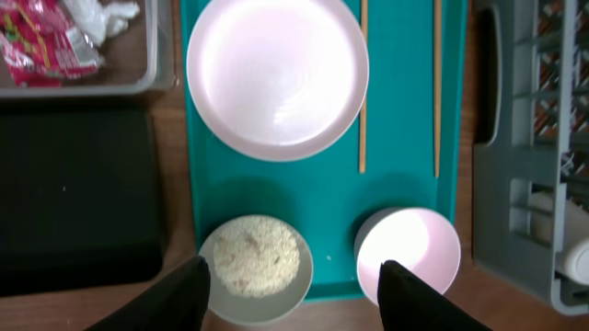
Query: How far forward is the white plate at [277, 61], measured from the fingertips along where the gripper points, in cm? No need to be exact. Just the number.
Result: 27
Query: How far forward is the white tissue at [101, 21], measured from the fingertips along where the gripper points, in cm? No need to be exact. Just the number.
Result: 23
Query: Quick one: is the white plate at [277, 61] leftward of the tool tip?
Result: Yes
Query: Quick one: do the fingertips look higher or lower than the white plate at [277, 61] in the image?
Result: Lower
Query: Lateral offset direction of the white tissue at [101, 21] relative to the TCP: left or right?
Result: left
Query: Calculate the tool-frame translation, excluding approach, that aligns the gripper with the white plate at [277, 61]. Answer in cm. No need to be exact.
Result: left by 2 / up by 3
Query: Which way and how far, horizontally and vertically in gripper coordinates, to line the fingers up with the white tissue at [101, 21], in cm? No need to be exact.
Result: left by 18 / up by 7
